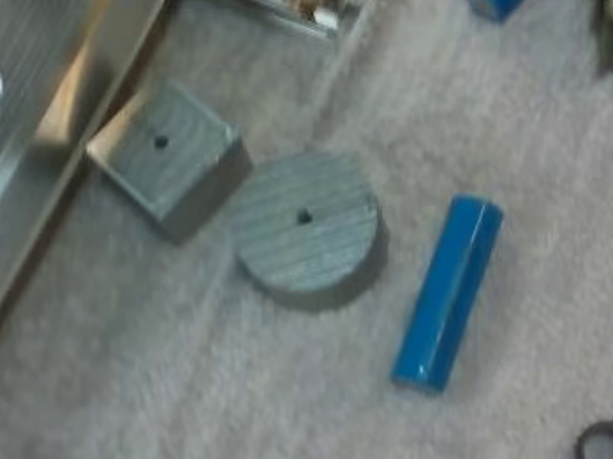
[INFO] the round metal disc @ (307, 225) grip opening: 4.8 cm
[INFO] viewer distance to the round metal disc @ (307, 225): 35.2 cm
